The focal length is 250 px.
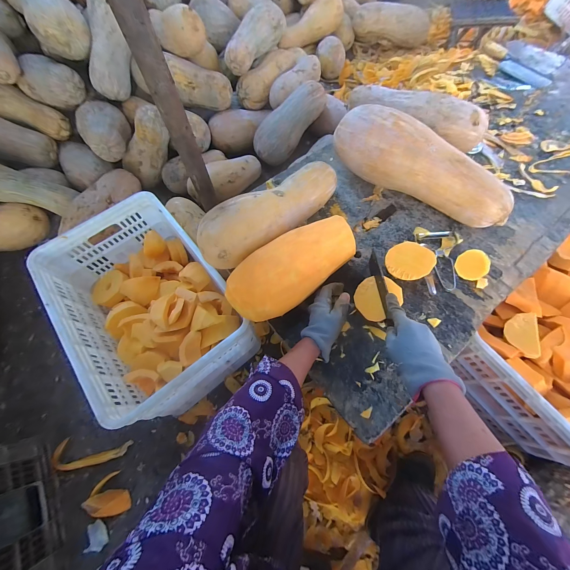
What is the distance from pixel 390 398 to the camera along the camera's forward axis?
0.456 meters

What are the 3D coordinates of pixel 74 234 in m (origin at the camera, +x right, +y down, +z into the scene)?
(-0.631, -0.152, 0.743)

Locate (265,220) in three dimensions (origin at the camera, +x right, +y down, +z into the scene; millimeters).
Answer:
(-40, -128, 493)

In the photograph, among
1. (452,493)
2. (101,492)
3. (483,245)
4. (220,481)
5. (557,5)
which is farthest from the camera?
(557,5)

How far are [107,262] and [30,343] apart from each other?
50.2 centimetres

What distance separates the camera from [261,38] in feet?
3.260

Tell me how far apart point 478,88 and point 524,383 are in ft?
2.879

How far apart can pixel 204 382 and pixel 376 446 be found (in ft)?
1.632

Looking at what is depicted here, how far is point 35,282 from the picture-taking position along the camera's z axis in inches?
26.70

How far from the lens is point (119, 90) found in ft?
3.238

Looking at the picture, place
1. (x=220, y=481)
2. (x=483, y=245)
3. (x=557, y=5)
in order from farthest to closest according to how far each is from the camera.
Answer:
(x=557, y=5), (x=483, y=245), (x=220, y=481)

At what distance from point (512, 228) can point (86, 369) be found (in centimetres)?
105.0

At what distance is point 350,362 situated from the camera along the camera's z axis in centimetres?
48.6

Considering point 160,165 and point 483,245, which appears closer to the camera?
point 483,245

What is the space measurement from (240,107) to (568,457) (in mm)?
1498

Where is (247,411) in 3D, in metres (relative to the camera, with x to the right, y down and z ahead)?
(-0.046, 0.157, 0.308)

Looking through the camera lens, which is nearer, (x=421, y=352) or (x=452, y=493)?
(x=452, y=493)

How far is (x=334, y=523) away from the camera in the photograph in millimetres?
626

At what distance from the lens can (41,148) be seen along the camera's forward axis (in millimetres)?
1086

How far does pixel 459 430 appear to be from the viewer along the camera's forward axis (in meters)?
0.279

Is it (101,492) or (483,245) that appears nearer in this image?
(483,245)

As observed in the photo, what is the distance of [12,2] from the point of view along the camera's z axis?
2.983 ft

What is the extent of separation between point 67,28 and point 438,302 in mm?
1425
